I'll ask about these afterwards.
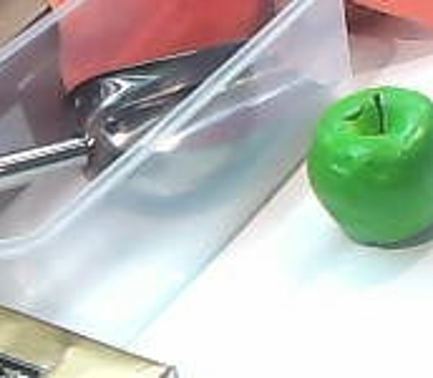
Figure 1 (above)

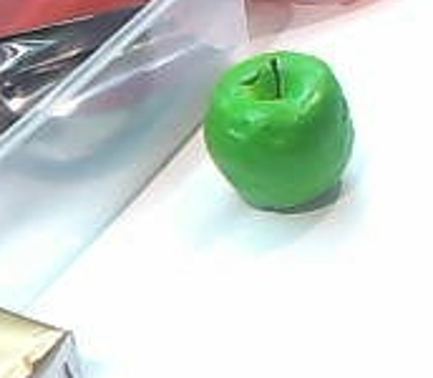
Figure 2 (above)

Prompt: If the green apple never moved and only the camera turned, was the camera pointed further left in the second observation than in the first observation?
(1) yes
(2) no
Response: 2

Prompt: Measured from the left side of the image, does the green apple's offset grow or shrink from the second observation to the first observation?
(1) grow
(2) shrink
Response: 1

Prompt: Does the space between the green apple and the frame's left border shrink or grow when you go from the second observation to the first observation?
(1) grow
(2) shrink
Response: 1

